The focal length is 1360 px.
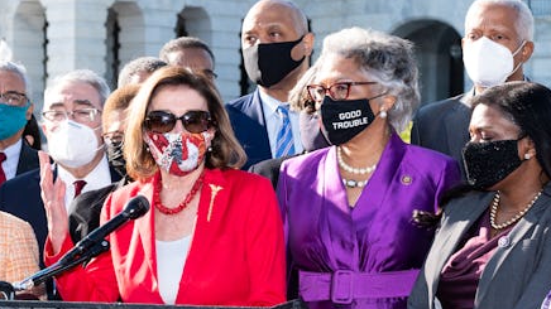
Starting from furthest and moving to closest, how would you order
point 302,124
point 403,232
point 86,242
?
1. point 302,124
2. point 403,232
3. point 86,242

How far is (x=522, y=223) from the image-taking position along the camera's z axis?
230 inches

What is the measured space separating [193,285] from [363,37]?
164 cm

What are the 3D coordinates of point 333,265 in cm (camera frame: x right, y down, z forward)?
(26, 51, 622)

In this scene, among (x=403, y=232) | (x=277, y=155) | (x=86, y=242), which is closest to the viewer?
(x=86, y=242)

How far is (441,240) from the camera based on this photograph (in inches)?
238

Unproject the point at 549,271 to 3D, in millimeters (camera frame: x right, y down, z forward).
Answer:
(1142, 490, 5673)

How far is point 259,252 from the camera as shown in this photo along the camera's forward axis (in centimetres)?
563

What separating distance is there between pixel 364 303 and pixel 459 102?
2079mm

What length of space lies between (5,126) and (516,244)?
477 centimetres

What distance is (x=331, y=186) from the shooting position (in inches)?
251

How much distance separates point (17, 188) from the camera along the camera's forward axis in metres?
7.50

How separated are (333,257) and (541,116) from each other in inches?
44.8

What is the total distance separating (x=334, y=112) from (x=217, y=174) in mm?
794

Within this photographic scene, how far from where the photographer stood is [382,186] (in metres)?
6.30

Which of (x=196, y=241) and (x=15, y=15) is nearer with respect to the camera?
(x=196, y=241)

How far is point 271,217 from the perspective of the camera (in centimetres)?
570

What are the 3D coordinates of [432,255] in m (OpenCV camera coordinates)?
(0.69, 0.45, 6.01)

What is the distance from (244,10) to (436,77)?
6651 mm

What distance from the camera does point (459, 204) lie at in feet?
20.1

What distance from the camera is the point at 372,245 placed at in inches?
243

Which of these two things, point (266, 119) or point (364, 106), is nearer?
point (364, 106)
